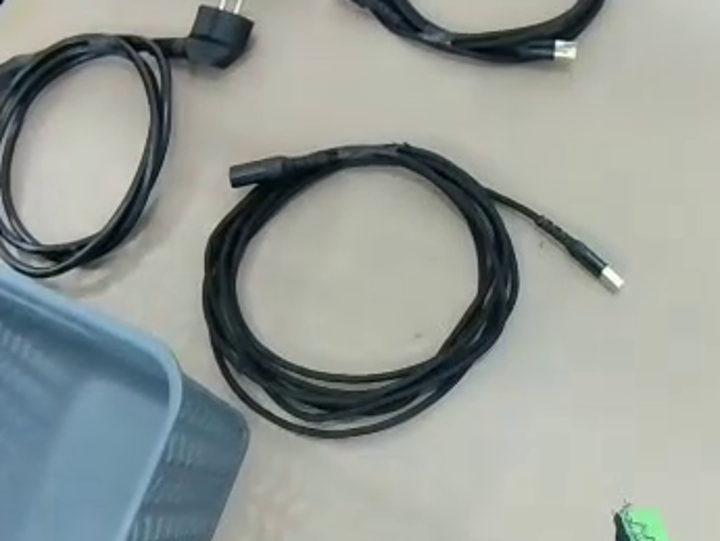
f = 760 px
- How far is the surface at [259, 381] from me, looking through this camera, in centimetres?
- I'd estimate 39.1 cm.
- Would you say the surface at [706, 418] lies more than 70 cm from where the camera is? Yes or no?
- No
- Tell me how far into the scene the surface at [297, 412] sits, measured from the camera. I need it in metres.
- About 0.389 m from the camera.
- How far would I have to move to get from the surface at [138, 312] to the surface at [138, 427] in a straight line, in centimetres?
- That's roughly 6.7 cm.
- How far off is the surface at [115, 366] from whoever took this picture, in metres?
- I'd say 0.410 m.
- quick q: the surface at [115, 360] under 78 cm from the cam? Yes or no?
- Yes
